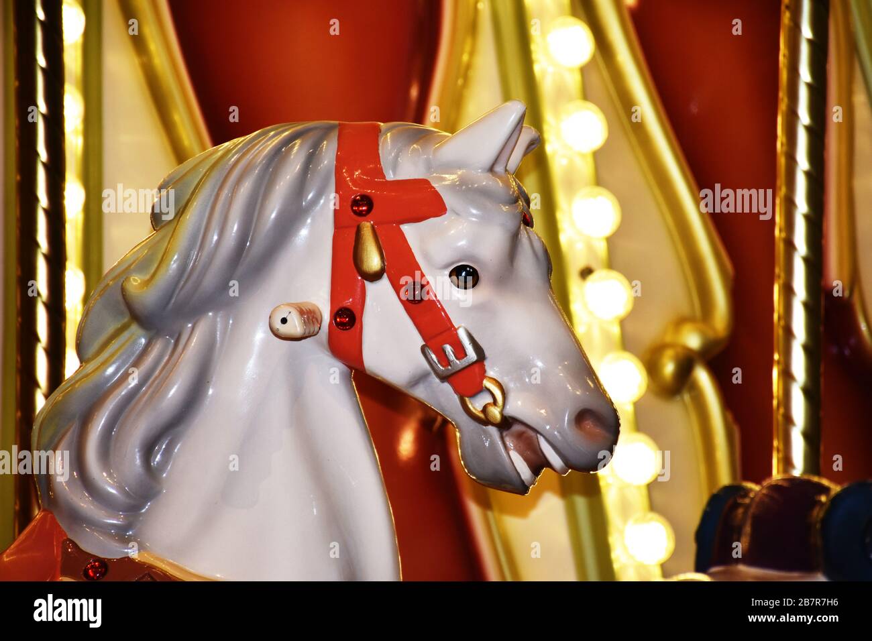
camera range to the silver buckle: 4 feet.
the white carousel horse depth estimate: 4 feet.
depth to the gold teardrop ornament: 4 feet.
